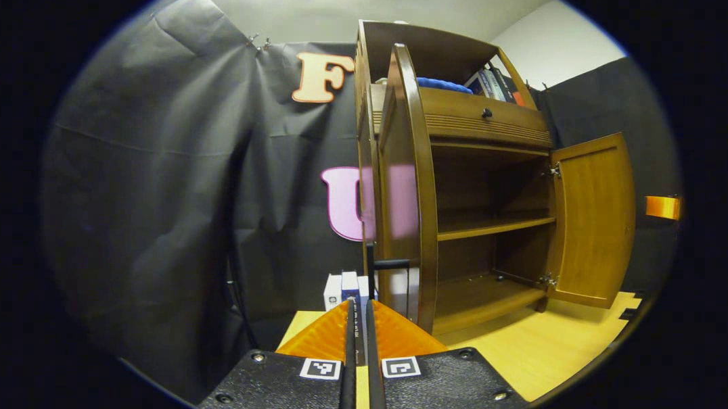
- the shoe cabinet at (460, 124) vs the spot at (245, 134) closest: The shoe cabinet at (460, 124).
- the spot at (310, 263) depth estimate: 70.9 centimetres.
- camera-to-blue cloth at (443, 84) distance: 44.4 centimetres.
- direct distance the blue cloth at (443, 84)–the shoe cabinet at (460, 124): 14.9 centimetres.
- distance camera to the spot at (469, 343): 41.8 centimetres.
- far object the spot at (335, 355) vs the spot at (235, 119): The spot at (235, 119).
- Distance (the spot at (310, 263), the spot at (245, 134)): 53.7 centimetres.
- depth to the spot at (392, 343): 8.5 centimetres.
